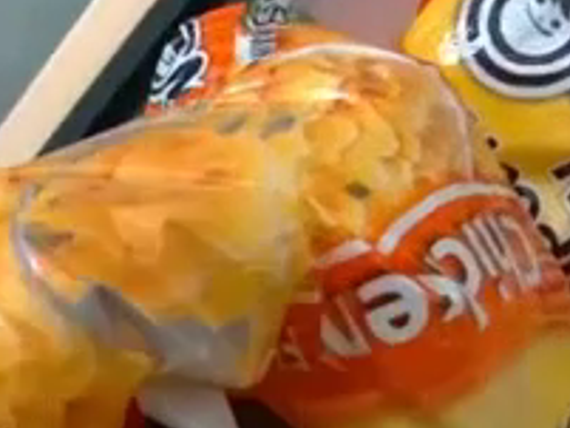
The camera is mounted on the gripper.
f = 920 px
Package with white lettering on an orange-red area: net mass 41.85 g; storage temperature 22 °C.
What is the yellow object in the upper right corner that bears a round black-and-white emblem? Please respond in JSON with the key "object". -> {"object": "yellow plastic package"}
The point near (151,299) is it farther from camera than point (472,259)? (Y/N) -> N
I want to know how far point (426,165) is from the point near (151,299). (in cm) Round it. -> 4 cm
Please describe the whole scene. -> Several shiny plastic packages in orange and yellow fill most of the view, and the one in front has white lettering on an orange-red area. A yellow package with a round black-and-white emblem is at the upper right, and another orange package with black-and-white markings is behind. A pale, straight strip beside a dark band crosses the upper left corner.
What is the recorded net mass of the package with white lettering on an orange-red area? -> 41.85 g
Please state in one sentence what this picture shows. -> The picture shows a blurry close-up of several glossy, brightly coloured plastic packages in orange and yellow, lying close together.
